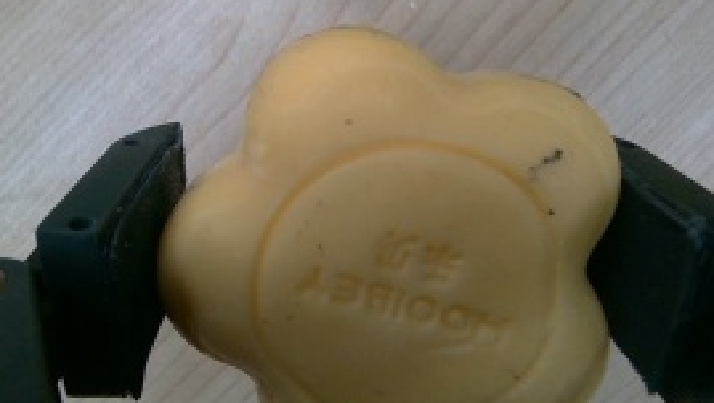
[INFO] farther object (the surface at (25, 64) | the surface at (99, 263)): The surface at (25, 64)
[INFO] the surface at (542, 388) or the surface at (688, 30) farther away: The surface at (688, 30)
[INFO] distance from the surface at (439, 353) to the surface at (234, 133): 9.1 centimetres
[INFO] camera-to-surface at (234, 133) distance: 14.1 centimetres
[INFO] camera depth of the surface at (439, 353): 6.6 centimetres
